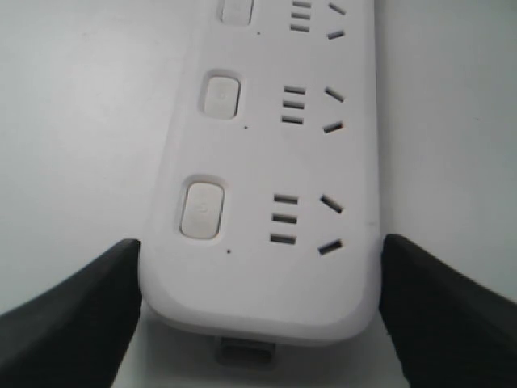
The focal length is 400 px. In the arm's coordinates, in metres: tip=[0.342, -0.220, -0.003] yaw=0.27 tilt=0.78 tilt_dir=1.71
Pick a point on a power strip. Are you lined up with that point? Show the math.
Power strip: pixel (261, 246)
Spot straight below the gripper: (262, 281)
Error right in the image ~ -0.002 m
Error up in the image ~ 0.008 m
Image right, in the arm's axes = (cos(yaw), sin(yaw)) = (cos(0.27), sin(0.27)) = (0.964, 0.267)
Image up, in the arm's axes = (-sin(yaw), cos(yaw)) = (-0.267, 0.964)
Move = error right * image right + error up * image up = -0.002 * (0.964, 0.267) + 0.008 * (-0.267, 0.964) = (-0.004, 0.007) m
Target = tip + move = (0.342, -0.220) + (-0.004, 0.007) = (0.338, -0.213) m
Length of the move = sqrt((-0.004)**2 + 0.007**2) = 0.008 m
Lined up (within 0.02 m)? 0.008 < 0.02, so yes
